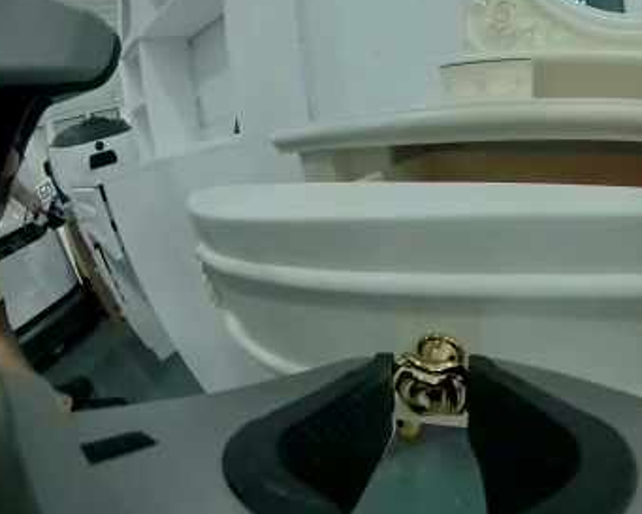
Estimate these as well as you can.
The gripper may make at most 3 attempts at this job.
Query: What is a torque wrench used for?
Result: It is used to tighten a nut or bolt to a chosen torque.
Query: Please report the distance between the lens and the small gold knob at column 433, row 377. [inches]
Result: 3.8
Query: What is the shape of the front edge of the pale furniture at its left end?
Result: Rounded and curved
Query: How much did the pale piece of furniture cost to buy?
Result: The photo can't tell us what the furniture cost.
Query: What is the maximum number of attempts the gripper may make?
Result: 3 attempts
Query: Estimate the distance between the camera and the surface at column 458, row 313. [inches]
Result: 3.9
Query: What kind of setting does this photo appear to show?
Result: It looks like an indoor room with pale furniture and white shelving.
Query: What's the distance to the surface at column 563, row 115 from the camera position? [inches]
Result: 5.4
